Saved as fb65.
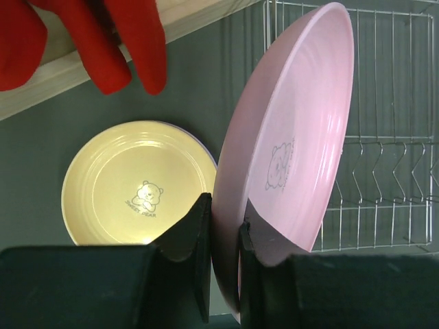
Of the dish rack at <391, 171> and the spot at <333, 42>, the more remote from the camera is the dish rack at <391, 171>.
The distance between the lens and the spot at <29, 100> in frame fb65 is thirteen inches.
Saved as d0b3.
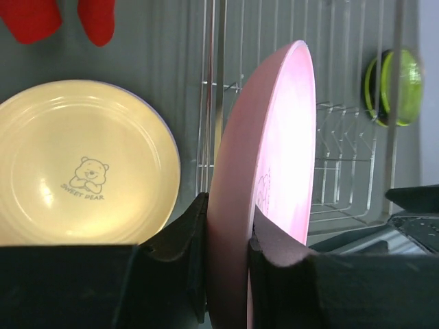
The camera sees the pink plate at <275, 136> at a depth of eight inches.
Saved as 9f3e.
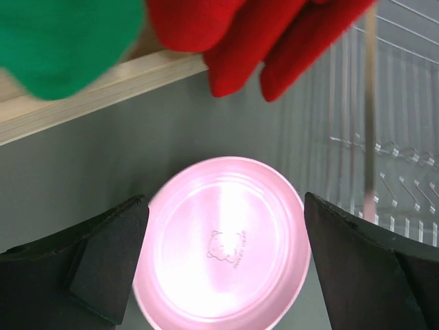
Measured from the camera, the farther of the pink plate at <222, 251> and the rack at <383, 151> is the rack.
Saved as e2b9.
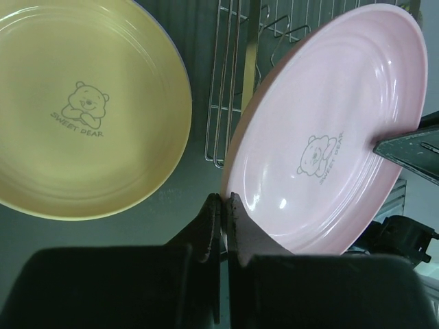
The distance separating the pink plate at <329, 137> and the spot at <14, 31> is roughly ten inches.
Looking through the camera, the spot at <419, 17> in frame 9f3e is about twenty-one inches away.
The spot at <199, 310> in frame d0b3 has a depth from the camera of four inches.
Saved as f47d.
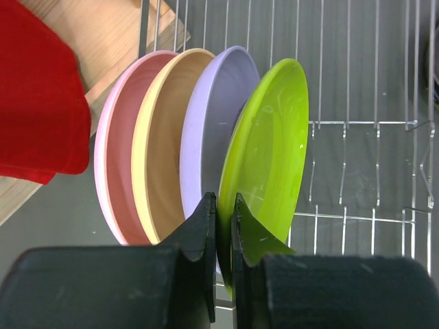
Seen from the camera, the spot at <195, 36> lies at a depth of fifteen inches.
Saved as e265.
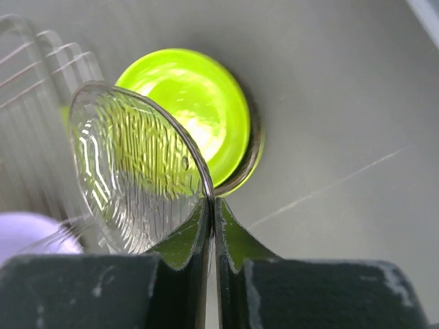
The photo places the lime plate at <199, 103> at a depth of eleven inches.
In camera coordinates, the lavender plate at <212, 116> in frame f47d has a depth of eight inches.
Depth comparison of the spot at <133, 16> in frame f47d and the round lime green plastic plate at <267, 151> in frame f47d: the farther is the spot at <133, 16> in frame f47d.
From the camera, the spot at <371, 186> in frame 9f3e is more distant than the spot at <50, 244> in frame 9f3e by eight inches.
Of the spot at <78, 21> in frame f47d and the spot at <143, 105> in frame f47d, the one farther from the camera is the spot at <78, 21> in frame f47d.
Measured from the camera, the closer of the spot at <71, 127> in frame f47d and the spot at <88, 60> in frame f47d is the spot at <71, 127> in frame f47d.
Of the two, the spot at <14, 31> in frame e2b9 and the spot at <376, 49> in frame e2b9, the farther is the spot at <14, 31> in frame e2b9.
